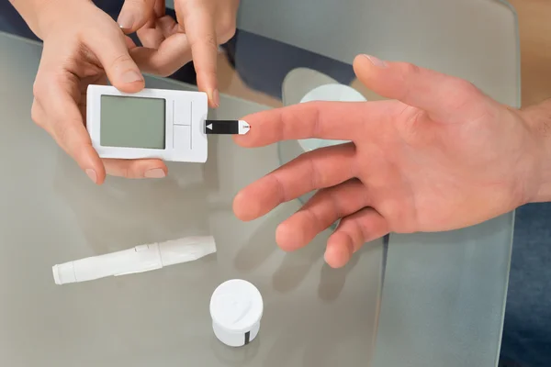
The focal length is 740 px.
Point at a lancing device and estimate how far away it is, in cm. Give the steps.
Location: (134, 260)
Edges: (53, 276), (215, 245)
Size in pixels = √((215 - 53)² + (276 - 245)²) = 165 px
True size ≈ 11.1 cm
Depth = focal length × true size / size in pixels = 740 × 11.1 / 165 = 49.8 cm
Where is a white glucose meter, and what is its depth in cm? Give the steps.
Location: (148, 124)
Edges: (86, 116), (205, 129)
Size in pixels = √((205 - 86)² + (129 - 116)²) = 120 px
True size ≈ 7.2 cm
Depth = focal length × true size / size in pixels = 740 × 7.2 / 120 = 44.4 cm
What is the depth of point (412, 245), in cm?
51.9
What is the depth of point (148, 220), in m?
0.521
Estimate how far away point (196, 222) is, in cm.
52.3
